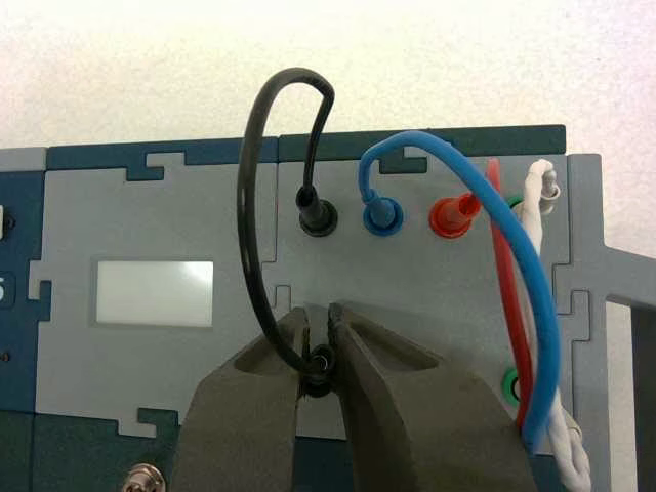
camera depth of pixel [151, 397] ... 6 in
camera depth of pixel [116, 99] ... 10 in
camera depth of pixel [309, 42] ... 10 in
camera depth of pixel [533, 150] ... 6 in
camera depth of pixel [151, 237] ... 7 in
